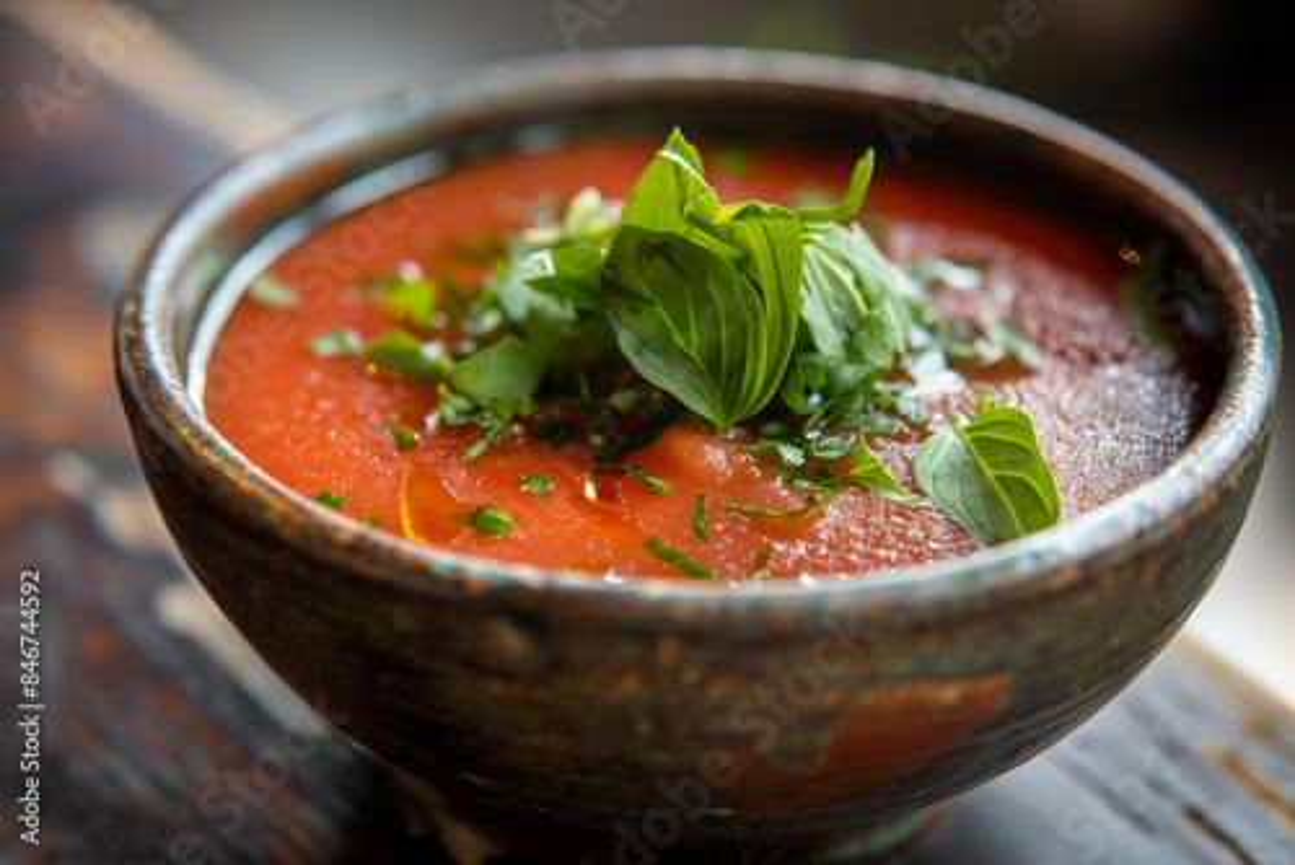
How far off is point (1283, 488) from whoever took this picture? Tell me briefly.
About 460 millimetres from the camera.

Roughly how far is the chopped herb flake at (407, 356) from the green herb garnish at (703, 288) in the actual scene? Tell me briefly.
Around 48 millimetres.

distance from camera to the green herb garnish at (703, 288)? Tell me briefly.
286 millimetres from the camera.

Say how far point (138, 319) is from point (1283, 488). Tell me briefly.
Estimated: 261 millimetres.

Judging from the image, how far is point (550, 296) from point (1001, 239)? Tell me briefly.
Straight line: 88 millimetres.

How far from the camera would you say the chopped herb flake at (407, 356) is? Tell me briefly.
310 millimetres, roughly.

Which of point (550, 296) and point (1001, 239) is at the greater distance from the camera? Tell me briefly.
That's point (1001, 239).

